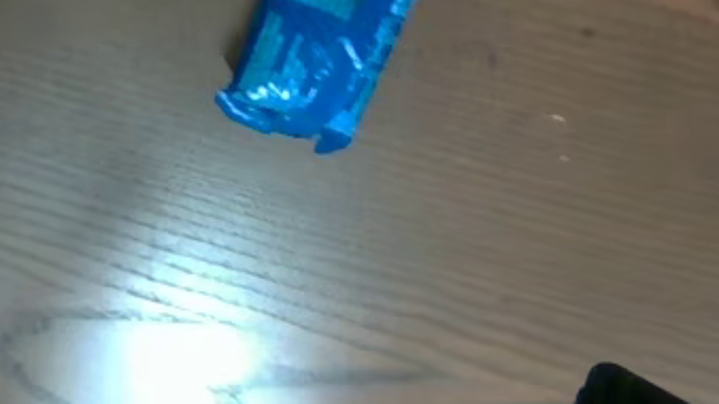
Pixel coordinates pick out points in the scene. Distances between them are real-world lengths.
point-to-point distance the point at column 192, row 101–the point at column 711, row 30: 0.21 m
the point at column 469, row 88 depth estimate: 0.29 m
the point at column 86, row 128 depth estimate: 0.27 m
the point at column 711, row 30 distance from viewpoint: 0.30 m
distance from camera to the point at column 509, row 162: 0.31 m
